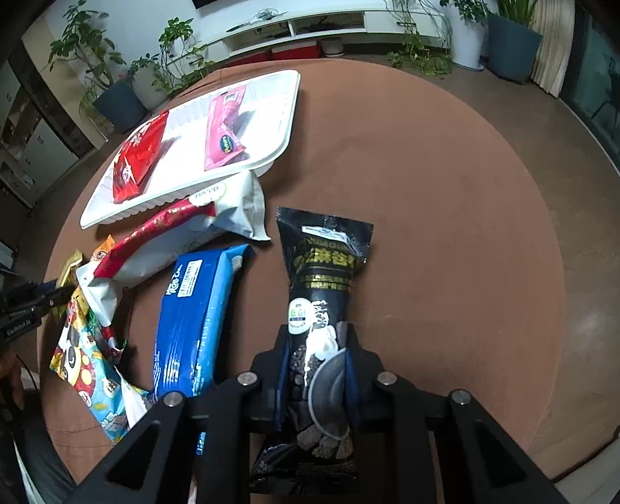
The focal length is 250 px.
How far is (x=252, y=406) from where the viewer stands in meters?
0.063

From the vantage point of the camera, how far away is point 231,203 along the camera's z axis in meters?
0.145

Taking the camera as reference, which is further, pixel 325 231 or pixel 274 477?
pixel 325 231

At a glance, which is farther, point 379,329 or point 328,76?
point 328,76

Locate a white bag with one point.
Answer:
[217,219]

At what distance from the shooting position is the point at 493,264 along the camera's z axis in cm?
12.8

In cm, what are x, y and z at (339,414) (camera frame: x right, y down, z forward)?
(1.1, 6.0, 7.8)

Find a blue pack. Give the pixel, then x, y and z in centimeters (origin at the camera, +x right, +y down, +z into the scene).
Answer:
(197, 316), at (-6.1, 3.4, 12.1)

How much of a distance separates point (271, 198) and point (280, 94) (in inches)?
7.23

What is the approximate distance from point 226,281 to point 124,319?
4.51 inches

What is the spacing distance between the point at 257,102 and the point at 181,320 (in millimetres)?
282

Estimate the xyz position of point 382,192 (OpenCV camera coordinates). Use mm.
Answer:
(52, -44, 173)

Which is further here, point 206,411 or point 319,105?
point 319,105

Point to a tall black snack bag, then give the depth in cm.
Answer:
[323, 312], 10.2 cm

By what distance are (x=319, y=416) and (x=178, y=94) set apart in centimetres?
239.0

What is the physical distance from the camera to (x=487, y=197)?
0.503 feet

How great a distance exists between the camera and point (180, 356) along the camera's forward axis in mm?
108

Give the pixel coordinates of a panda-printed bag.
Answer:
(83, 353)

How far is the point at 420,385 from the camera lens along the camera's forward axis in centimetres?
10.6

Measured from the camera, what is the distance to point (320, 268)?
0.368 feet

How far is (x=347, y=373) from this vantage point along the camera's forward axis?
83mm
